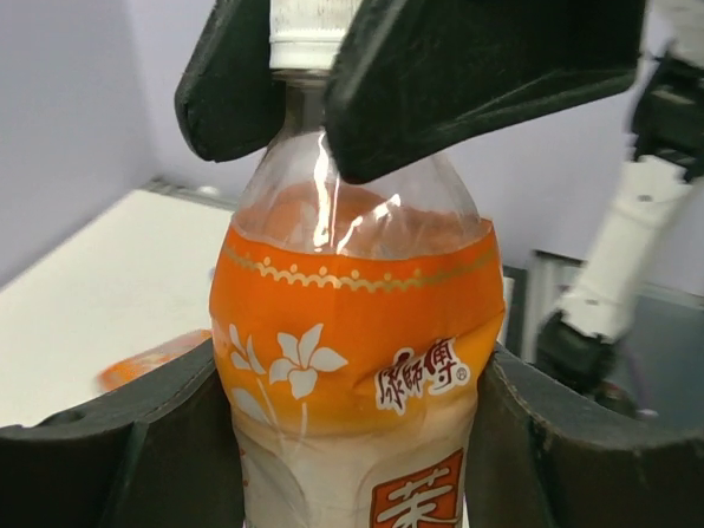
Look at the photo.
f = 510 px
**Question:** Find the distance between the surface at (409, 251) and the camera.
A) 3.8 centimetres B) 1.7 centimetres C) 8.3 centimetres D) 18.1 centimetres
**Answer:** C

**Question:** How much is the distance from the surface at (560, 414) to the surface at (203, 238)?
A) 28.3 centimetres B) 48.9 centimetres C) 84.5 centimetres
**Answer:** C

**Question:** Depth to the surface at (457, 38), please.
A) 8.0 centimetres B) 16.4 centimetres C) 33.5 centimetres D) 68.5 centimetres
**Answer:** A

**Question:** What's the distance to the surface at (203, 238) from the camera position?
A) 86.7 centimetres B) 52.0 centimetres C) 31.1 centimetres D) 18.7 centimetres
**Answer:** A

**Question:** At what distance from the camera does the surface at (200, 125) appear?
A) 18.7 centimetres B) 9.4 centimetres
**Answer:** B

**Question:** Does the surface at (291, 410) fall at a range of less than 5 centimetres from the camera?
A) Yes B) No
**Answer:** B

